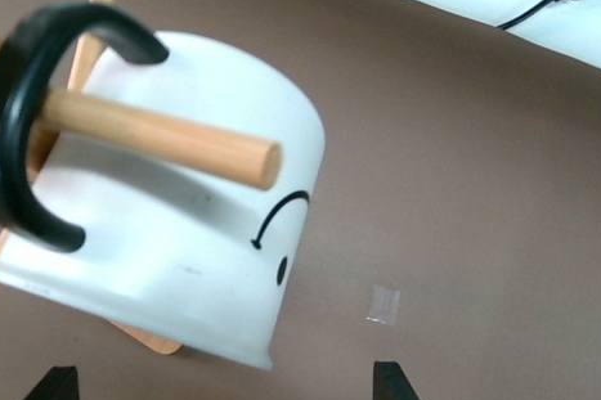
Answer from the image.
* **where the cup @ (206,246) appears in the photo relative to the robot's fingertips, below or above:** Above.
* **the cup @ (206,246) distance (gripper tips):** 2in.
